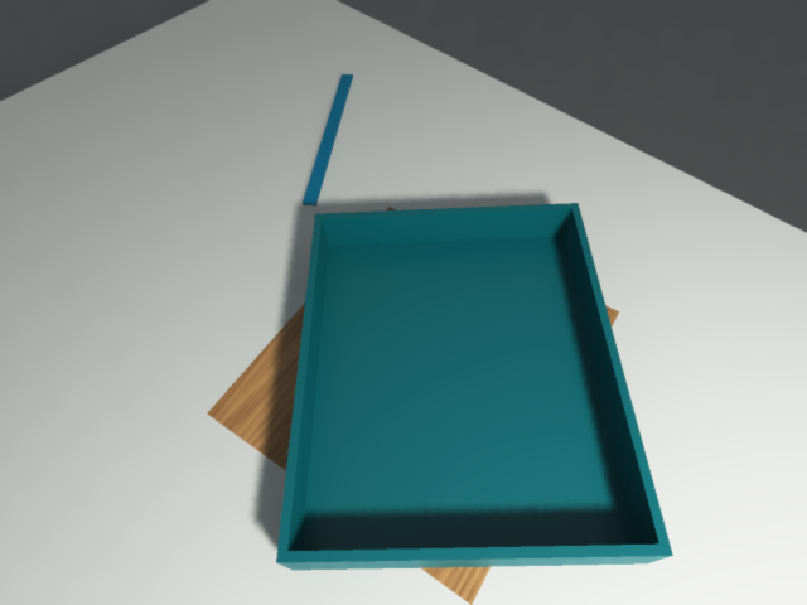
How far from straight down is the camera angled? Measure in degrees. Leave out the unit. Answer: 33
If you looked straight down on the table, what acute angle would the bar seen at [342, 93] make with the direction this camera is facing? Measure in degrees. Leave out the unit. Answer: 11
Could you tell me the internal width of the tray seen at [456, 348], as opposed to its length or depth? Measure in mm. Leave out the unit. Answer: 222
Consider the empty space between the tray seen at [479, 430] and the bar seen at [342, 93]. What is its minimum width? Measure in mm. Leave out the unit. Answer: 53
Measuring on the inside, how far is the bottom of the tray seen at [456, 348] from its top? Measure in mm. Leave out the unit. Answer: 37
